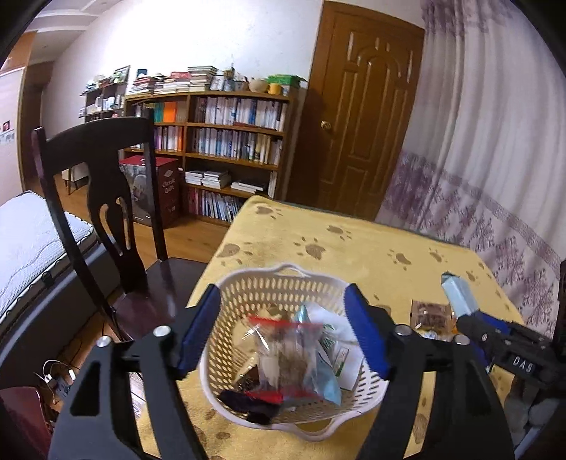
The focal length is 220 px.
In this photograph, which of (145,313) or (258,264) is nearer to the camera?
(258,264)

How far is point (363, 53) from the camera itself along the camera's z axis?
115.5 centimetres

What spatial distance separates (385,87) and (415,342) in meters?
1.825

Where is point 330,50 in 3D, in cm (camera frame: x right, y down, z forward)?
(38.0, -138.4, 119.6)

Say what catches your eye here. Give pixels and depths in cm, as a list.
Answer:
- white perforated basket (247, 283): 23.4 cm

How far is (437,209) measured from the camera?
0.977 metres

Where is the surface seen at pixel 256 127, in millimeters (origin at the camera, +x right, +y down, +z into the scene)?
(-173, -748, 1434)

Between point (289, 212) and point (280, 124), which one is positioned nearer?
point (289, 212)

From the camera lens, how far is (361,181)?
1.657 metres

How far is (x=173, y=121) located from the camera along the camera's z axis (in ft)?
5.002

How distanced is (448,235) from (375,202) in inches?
34.58

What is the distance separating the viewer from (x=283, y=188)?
1.749 m

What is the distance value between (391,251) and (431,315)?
0.210 metres

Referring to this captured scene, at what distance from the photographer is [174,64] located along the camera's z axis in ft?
4.572

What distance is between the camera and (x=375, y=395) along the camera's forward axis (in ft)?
0.433

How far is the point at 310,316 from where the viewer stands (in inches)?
9.42

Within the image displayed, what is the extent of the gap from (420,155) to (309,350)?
144.5 cm
